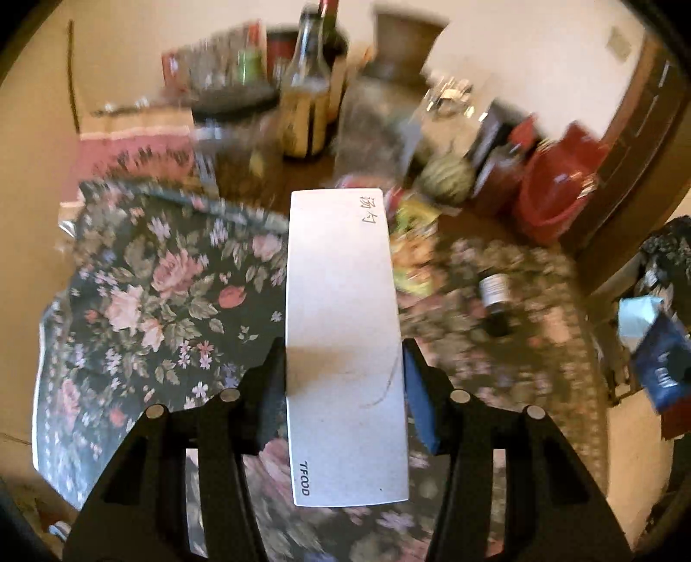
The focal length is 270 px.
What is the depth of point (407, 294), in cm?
25.8
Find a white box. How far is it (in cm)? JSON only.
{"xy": [344, 379], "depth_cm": 10.1}
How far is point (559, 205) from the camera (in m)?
0.254
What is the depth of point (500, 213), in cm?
33.9
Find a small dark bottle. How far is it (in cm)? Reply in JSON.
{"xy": [492, 283], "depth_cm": 25.8}
